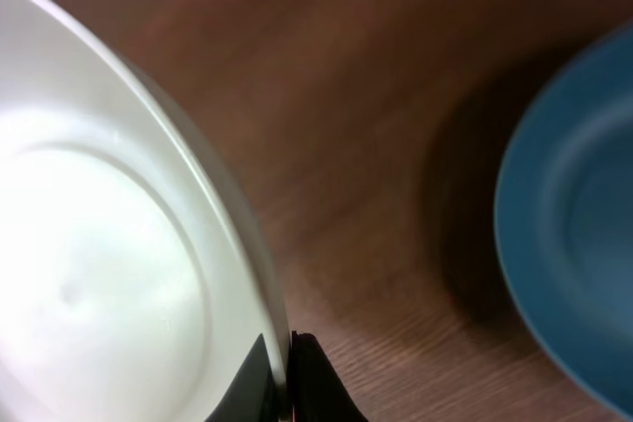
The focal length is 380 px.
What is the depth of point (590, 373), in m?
0.183
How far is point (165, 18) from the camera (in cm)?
37.4
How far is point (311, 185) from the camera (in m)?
0.289
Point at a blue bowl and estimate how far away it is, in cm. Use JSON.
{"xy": [584, 183], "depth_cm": 22.4}
